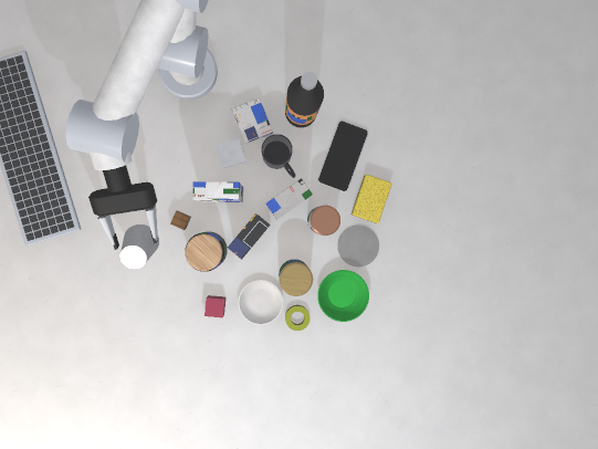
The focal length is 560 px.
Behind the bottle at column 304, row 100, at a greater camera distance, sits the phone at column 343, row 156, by twenty-two centimetres.
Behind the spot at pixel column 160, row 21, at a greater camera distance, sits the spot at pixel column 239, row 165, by thirty-two centimetres.
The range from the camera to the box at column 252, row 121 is one hundred twenty-nine centimetres.
